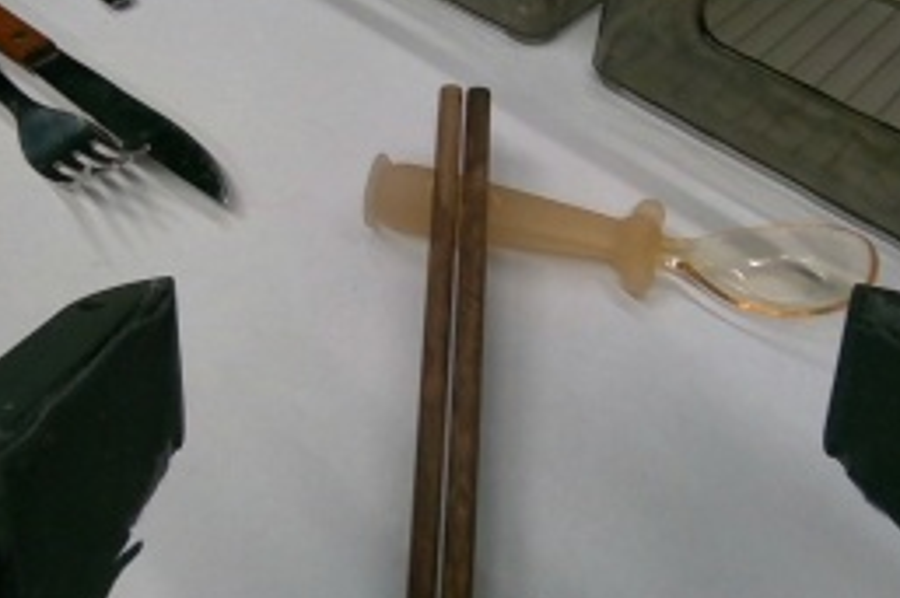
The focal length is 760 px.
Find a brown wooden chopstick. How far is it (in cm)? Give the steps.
Position in the image: (446, 508)
Endpoints: (421, 380), (477, 382)
Span in the image = √((477 - 421)² + (382 - 380)²) = 56 px
Actual span ≈ 1.2 cm
Depth = focal length × actual span / span in the image = 760 × 1.2 / 56 = 16.3 cm
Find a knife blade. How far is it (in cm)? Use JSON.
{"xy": [145, 131], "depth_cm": 23.6}
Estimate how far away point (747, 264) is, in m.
0.200
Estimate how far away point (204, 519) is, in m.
0.163
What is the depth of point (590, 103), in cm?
24.5
